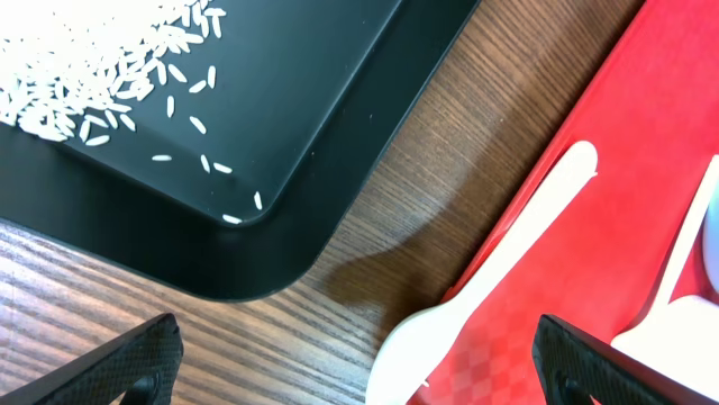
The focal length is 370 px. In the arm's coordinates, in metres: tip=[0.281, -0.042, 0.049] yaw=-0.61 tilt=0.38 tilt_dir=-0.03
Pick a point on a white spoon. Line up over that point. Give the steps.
White spoon: at (416, 348)
Going straight down, the gripper lands at: (310, 249)
Offset right in the picture: about 0.045 m
Offset up in the picture: about -0.049 m
Picture right, in the arm's axes = (cos(yaw), sin(yaw)) = (cos(-0.61), sin(-0.61)) = (0.820, -0.573)
Picture up, in the arm's axes = (-sin(yaw), cos(yaw)) = (0.573, 0.820)
Move = offset right * picture right + offset up * picture up = 0.045 * (0.820, -0.573) + (-0.049) * (0.573, 0.820) = (0.009, -0.066) m
Target = tip + move = (0.281, -0.042) + (0.009, -0.066) = (0.290, -0.108) m
Distance to move = sqrt(0.009^2 + (-0.066)^2) = 0.067 m
Lined up before moving (within 0.02 m)? 0.067 >= 0.02, so no
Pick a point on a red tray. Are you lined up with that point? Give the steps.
Red tray: at (582, 279)
Going straight down, the gripper lands at: (310, 249)
Offset right in the picture: about 0.156 m
Offset up in the picture: about -0.036 m
Picture right, in the arm's axes = (cos(yaw), sin(yaw)) = (cos(-0.61), sin(-0.61)) = (0.820, -0.573)
Picture up, in the arm's axes = (-sin(yaw), cos(yaw)) = (0.573, 0.820)
Move = offset right * picture right + offset up * picture up = 0.156 * (0.820, -0.573) + (-0.036) * (0.573, 0.820) = (0.107, -0.119) m
Target = tip + move = (0.281, -0.042) + (0.107, -0.119) = (0.388, -0.161) m
Distance to move = sqrt(0.107^2 + (-0.119)^2) = 0.160 m
Lined up (within 0.02 m)? 0.160 >= 0.02, so no
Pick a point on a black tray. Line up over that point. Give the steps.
Black tray: at (101, 212)
Going straight down, the gripper lands at: (310, 249)
Offset right in the picture: about -0.064 m
Offset up in the picture: about 0.029 m
Picture right, in the arm's axes = (cos(yaw), sin(yaw)) = (cos(-0.61), sin(-0.61)) = (0.820, -0.573)
Picture up, in the arm's axes = (-sin(yaw), cos(yaw)) = (0.573, 0.820)
Move = offset right * picture right + offset up * picture up = -0.064 * (0.820, -0.573) + 0.029 * (0.573, 0.820) = (-0.036, 0.060) m
Target = tip + move = (0.281, -0.042) + (-0.036, 0.060) = (0.245, 0.018) m
Distance to move = sqrt((-0.036)^2 + 0.060^2) = 0.070 m
Lined up before moving (within 0.02 m)? 0.070 >= 0.02, so no
